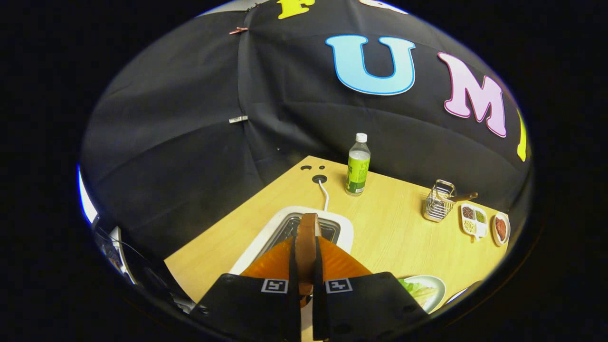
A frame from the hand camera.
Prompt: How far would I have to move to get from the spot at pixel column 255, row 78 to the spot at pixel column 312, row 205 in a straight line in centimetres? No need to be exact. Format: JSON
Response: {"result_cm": 73}

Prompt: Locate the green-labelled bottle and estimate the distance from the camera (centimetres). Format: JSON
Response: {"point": [357, 165], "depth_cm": 41}

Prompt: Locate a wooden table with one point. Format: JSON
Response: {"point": [394, 232]}

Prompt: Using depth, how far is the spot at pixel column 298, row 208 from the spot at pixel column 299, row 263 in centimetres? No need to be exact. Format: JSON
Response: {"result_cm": 14}

